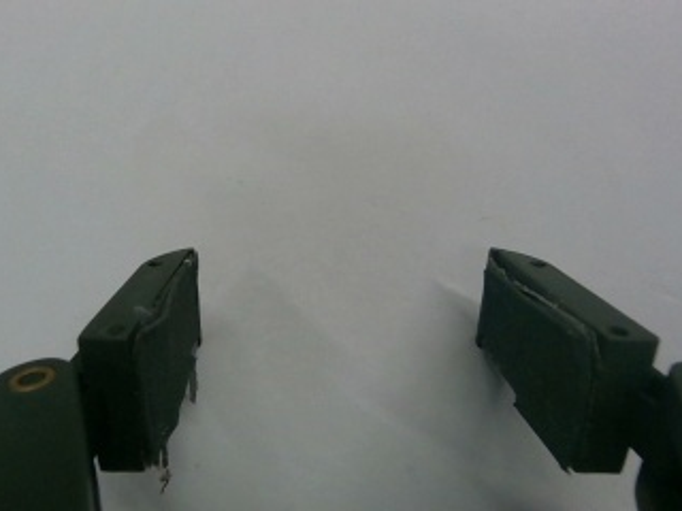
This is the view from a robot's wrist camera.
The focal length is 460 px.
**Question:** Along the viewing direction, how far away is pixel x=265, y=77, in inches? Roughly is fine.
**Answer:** 6 inches

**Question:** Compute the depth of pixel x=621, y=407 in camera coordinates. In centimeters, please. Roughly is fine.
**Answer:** 7 centimeters

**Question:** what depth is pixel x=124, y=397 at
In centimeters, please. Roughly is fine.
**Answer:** 6 centimeters

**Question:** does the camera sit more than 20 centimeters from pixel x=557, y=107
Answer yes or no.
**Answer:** No

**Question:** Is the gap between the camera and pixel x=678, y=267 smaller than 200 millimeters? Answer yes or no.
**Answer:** Yes

